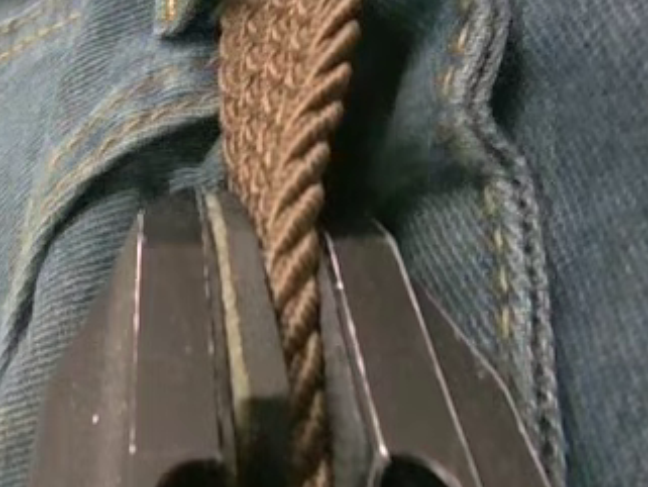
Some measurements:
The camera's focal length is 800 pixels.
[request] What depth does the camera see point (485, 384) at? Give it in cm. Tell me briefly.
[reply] Around 6.5 centimetres.
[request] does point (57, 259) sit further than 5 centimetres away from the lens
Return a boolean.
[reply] True
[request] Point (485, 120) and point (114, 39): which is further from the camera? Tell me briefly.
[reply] Point (114, 39) is further.
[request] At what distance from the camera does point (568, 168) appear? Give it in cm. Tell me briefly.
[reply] Maybe 8.4 centimetres.
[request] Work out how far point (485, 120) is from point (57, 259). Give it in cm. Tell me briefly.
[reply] It's about 5.4 centimetres.
